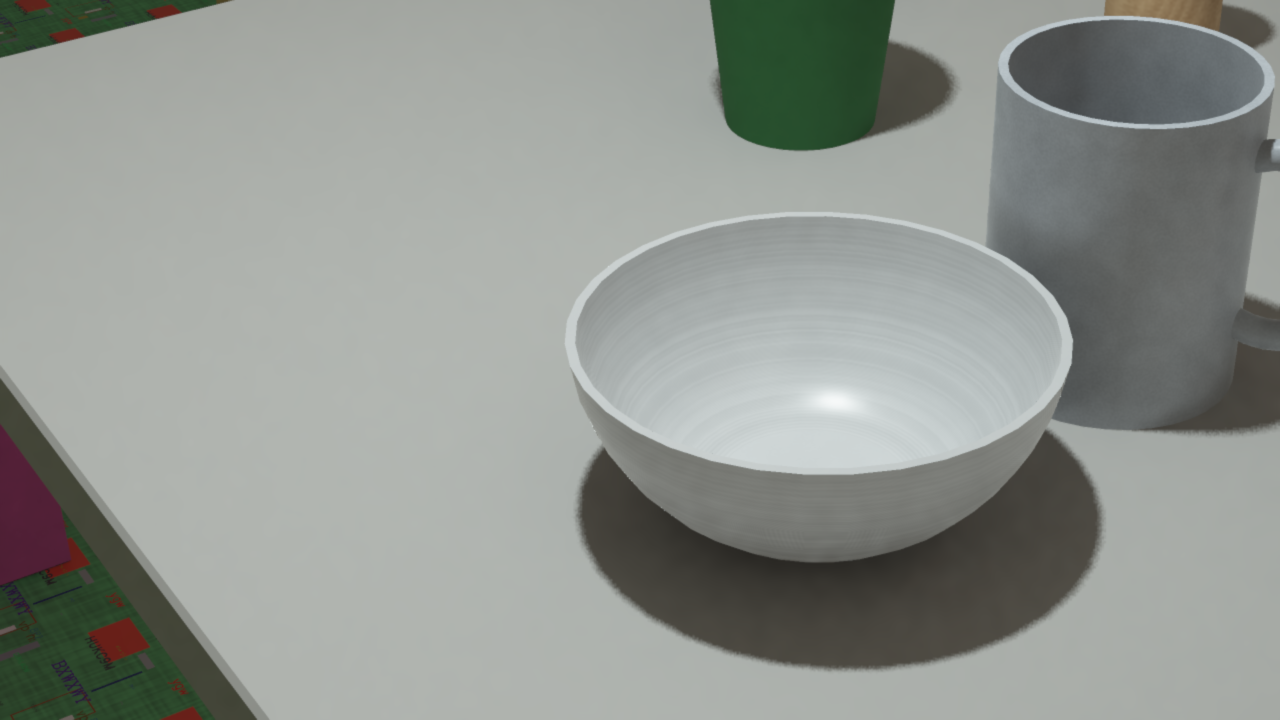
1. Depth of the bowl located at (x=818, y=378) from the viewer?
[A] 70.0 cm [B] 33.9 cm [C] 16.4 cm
A
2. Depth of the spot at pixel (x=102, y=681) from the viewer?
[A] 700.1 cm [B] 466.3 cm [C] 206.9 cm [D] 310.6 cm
C
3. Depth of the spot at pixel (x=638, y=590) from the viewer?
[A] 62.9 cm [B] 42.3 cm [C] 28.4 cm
A
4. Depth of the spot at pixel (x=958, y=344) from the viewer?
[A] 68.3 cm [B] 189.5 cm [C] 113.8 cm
A
